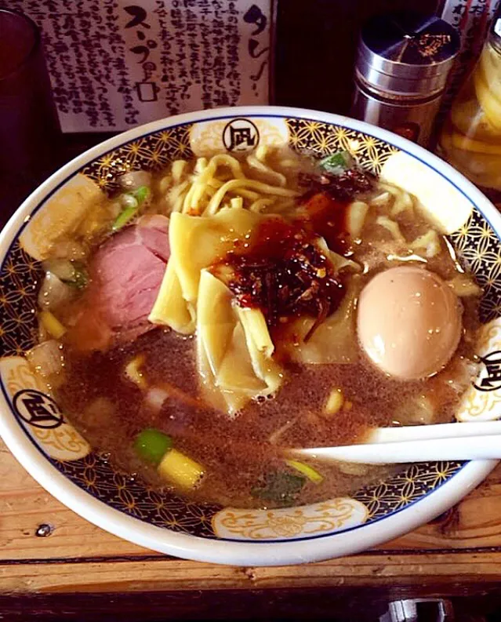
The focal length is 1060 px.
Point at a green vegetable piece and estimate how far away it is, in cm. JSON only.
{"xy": [280, 488], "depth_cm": 47.1}
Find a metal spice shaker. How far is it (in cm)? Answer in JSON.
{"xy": [403, 73], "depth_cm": 53.0}
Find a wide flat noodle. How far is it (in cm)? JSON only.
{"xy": [231, 350], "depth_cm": 50.5}
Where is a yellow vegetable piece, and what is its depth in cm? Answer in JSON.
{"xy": [180, 470], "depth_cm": 47.2}
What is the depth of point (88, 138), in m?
0.621
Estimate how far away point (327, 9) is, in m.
0.564
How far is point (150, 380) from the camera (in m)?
0.502
